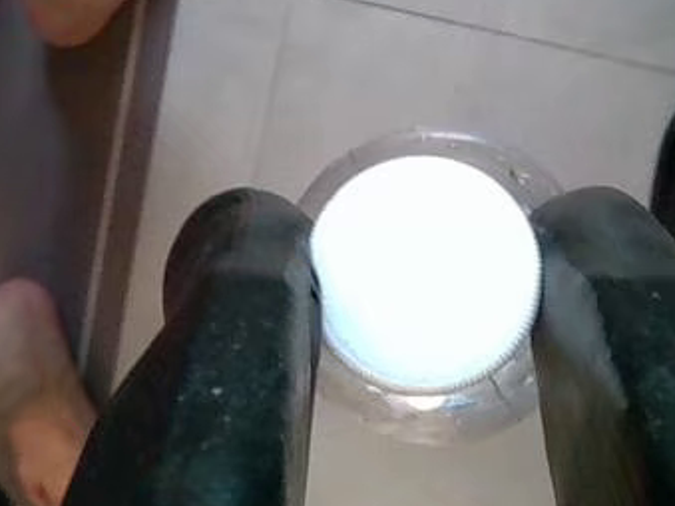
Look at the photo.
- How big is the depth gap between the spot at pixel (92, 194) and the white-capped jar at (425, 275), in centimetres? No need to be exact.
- 60 cm.
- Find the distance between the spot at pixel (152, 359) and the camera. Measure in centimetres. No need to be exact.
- 7 cm.
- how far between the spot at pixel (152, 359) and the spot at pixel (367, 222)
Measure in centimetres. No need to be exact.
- 3 cm.
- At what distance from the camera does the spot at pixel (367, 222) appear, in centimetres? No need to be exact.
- 9 cm.
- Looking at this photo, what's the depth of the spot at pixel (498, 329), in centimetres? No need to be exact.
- 9 cm.
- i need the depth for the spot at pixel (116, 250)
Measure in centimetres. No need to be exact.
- 70 cm.
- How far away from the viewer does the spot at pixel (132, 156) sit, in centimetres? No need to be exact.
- 68 cm.
